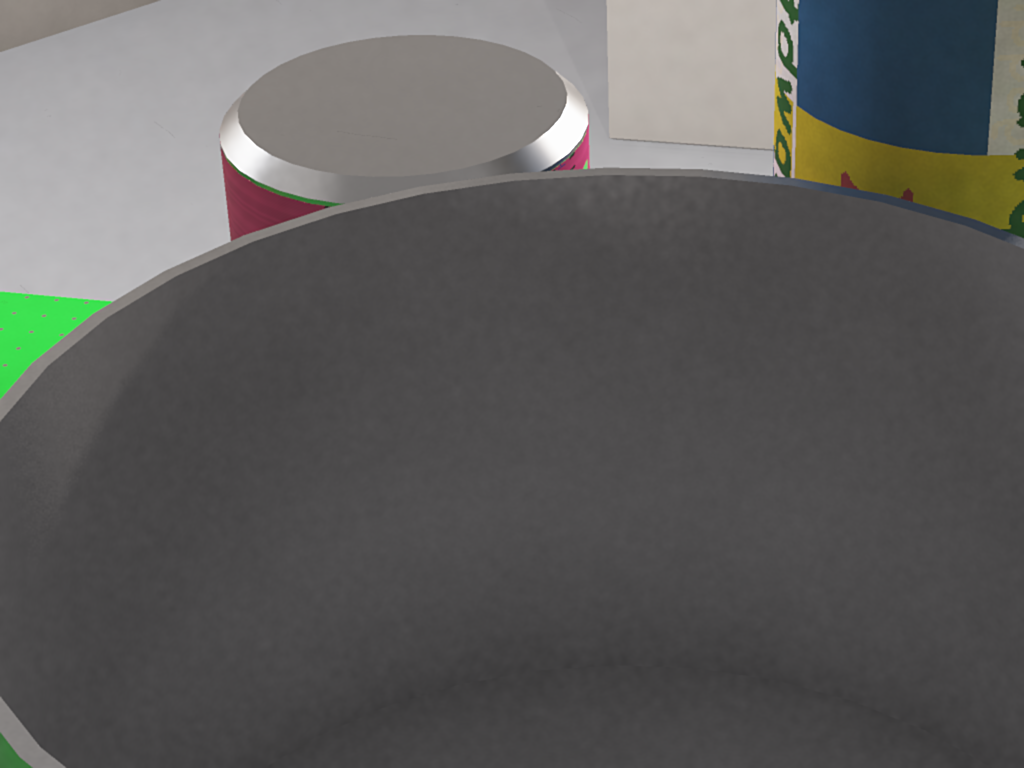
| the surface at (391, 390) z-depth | 46.5 centimeters |
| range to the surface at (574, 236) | 45.8 centimeters |
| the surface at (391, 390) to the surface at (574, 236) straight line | 4.5 centimeters |
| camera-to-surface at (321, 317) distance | 45.0 centimeters |
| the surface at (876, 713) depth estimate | 49.1 centimeters |
